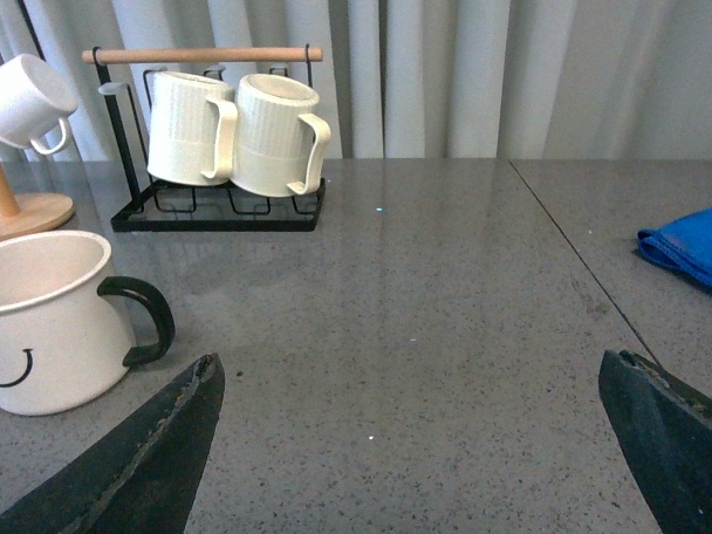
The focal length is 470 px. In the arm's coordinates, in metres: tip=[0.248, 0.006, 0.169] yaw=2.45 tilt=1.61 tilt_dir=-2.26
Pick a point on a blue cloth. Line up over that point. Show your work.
Blue cloth: at (698, 242)
Going straight down, the gripper lands: below the image
Gap right in the image ≈ 0.280 m
Gap up in the image ≈ 0.285 m
Image right, in the arm's axes = (cos(yaw), sin(yaw)) = (cos(2.45), sin(2.45)) = (-0.770, 0.638)
Image up, in the arm's axes = (-sin(yaw), cos(yaw)) = (-0.638, -0.770)
Move = gap right × image right + gap up × image up = 0.280 × (-0.770, 0.638) + 0.285 × (-0.638, -0.770) = (-0.397, -0.041) m
Target = tip + move = (0.248, 0.006) + (-0.397, -0.041) = (-0.149, -0.035) m
Distance to move = √((-0.397)² + (-0.041)²) = 0.399 m
Lined up before the move (within 0.02 m)? 0.399 ≥ 0.02, so no
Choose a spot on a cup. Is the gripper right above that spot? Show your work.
Cup: at (46, 320)
Going straight down, the gripper lands: below the image
Gap right in the image ≈ -0.186 m
Gap up in the image ≈ 0.132 m
Image right, in the arm's axes = (cos(yaw), sin(yaw)) = (cos(2.45), sin(2.45)) = (-0.770, 0.638)
Image up, in the arm's axes = (-sin(yaw), cos(yaw)) = (-0.638, -0.770)
Move = gap right × image right + gap up × image up = -0.186 × (-0.770, 0.638) + 0.132 × (-0.638, -0.770) = (0.059, -0.220) m
Target = tip + move = (0.248, 0.006) + (0.059, -0.220) = (0.307, -0.214) m
Distance to move = √(0.059² + (-0.220)²) = 0.228 m
Lined up (within 0.02 m)? 0.228 ≥ 0.02, so no
